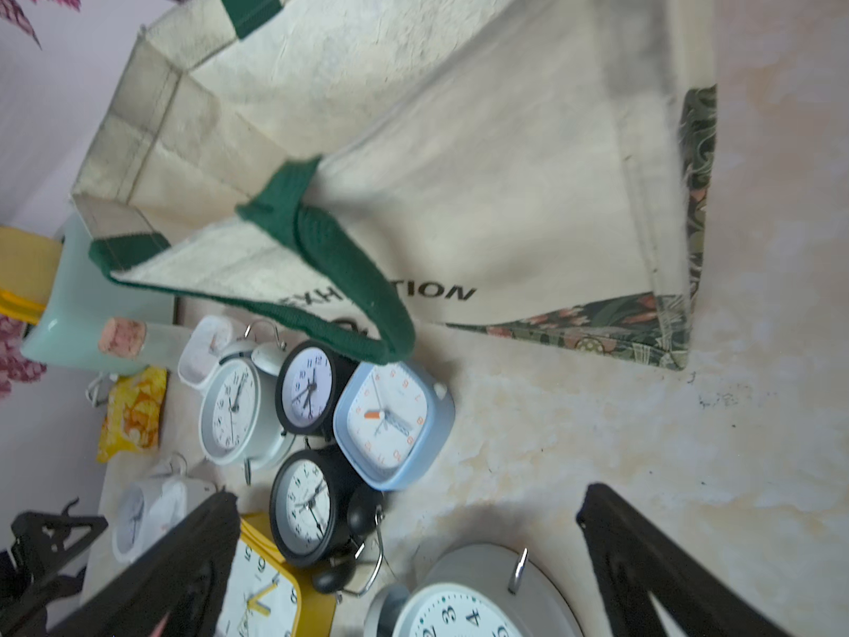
What left-right and up-down translation of the end effector aligns it with the white clock seen at x=482, y=595, leaving depth alone in mm? Format: JSON Positive means left and down. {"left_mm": -40, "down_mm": 143}
Need depth of the white clock seen at x=482, y=595 from the camera. I need it in mm. Format: JSON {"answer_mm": 205}
